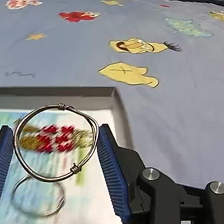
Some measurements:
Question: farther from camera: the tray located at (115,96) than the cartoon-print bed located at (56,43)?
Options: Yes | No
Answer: No

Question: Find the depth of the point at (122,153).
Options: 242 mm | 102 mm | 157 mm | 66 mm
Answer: 102 mm

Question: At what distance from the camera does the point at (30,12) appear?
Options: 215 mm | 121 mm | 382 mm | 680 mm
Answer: 680 mm

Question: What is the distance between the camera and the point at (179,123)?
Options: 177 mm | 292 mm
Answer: 292 mm

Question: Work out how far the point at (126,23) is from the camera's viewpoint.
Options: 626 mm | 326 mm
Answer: 626 mm

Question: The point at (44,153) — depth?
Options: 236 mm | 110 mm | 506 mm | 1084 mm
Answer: 236 mm

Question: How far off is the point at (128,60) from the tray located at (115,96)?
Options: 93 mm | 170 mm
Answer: 170 mm

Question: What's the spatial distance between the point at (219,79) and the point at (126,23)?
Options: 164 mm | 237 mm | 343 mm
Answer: 343 mm

